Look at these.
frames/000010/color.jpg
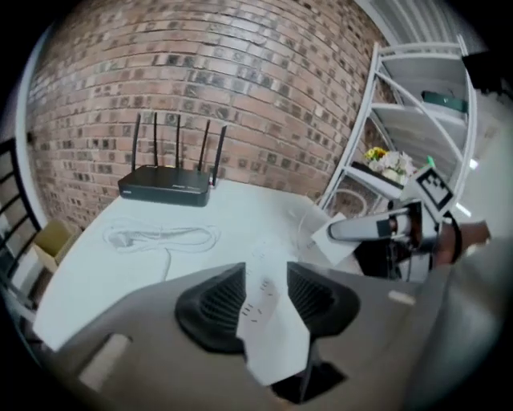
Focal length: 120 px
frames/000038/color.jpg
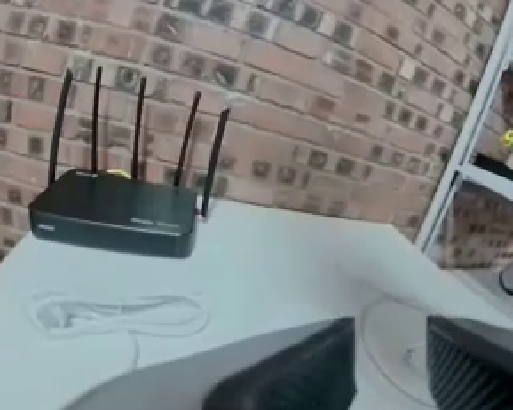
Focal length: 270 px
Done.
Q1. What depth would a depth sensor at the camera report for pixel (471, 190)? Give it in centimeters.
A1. 73 centimeters

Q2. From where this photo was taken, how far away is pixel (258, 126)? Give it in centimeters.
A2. 61 centimeters

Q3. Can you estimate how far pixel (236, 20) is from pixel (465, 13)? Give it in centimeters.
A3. 63 centimeters

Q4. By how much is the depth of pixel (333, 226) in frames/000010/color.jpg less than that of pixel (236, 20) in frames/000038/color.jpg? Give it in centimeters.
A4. 36 centimeters

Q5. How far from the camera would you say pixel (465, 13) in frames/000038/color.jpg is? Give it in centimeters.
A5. 48 centimeters

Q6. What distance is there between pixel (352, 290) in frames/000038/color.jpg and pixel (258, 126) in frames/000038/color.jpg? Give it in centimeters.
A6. 40 centimeters

